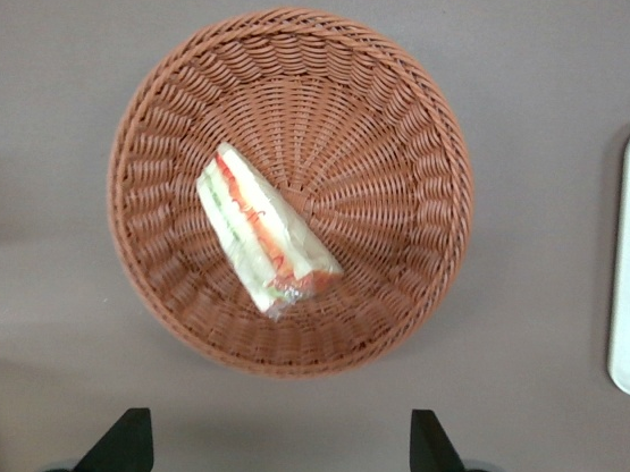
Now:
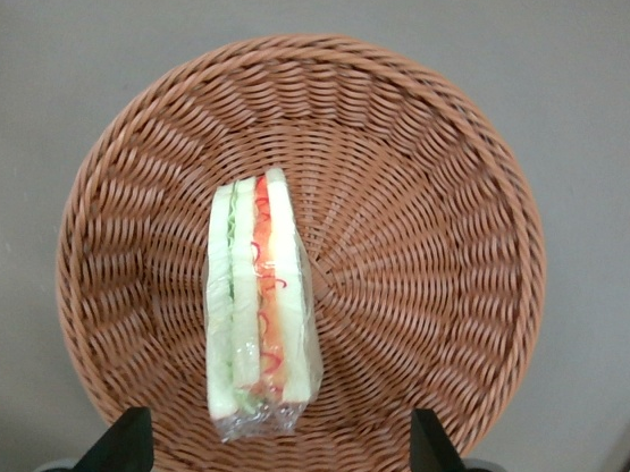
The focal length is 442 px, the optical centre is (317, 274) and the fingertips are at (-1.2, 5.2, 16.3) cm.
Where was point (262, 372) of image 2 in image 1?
[276, 270]
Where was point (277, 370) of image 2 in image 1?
[283, 263]
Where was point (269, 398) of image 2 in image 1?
[288, 282]
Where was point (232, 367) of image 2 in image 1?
[257, 278]
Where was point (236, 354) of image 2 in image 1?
[256, 269]
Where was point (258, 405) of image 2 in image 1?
[286, 292]
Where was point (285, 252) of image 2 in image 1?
[254, 193]
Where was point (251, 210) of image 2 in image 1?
[222, 180]
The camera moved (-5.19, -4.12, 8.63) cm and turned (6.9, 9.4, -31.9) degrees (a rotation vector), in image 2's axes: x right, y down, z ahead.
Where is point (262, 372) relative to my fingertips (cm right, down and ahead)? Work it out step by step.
In image 1: (276, 270)
Lens distortion: small
Corrected for the turn = (276, 270) rotated by (-6.9, -9.4, 31.9) degrees = (198, 279)
Shift in y = 279 - 372 = -93 px
Pixels from centre = 279 - 274 = 5 px
Depth = (focal length * move down - pixels from centre * move ahead) / shift = (442 * (-4.12) - 5 * 8.63) / (-93) = (-1821.04 - 43.15) / (-93) = -1864.19 / (-93) = 20.0 cm
Right of the camera = (x - centre x) * depth / focal length = (262 - 317) * 20.0 / 442 = -2.5 cm
Down from the camera = (y - centre y) * depth / focal length = (372 - 274) * 20.0 / 442 = 4.4 cm
Offset = (right, down, depth) - fingertips = (-2.5, 4.4, 20.0) - (-1.2, 5.2, 16.3) = (-1.3, -0.8, 3.7) cm
Between the fingers? no
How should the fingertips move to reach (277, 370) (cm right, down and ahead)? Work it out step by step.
In image 1: (283, 263)
Lens distortion: small
Corrected for the turn = (283, 263) rotated by (-6.9, -9.4, 31.9) degrees = (209, 277)
Shift in y = 277 - 370 = -93 px
Pixels from centre = 277 - 274 = 3 px
Depth = (focal length * move down - pixels from centre * move ahead) / shift = (442 * (-4.12) - 3 * 8.63) / (-93) = (-1821.04 - 25.89) / (-93) = -1846.93 / (-93) = 19.9 cm
Right of the camera = (x - centre x) * depth / focal length = (277 - 317) * 19.9 / 442 = -1.8 cm
Down from the camera = (y - centre y) * depth / focal length = (370 - 274) * 19.9 / 442 = 4.3 cm
Offset = (right, down, depth) - fingertips = (-1.8, 4.3, 19.9) - (-1.2, 5.2, 16.3) = (-0.6, -0.9, 3.6) cm
Between the fingers? no
